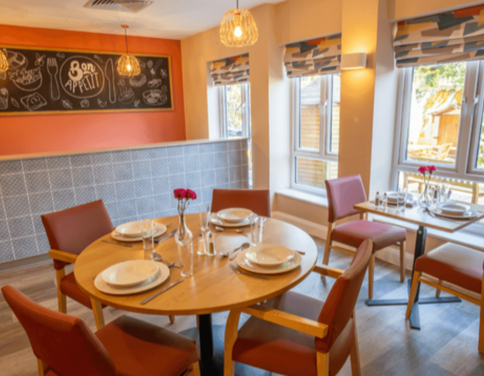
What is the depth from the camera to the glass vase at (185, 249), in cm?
148.5
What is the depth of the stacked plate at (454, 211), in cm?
227.7
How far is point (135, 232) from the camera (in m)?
1.94
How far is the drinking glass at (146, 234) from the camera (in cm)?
173.7
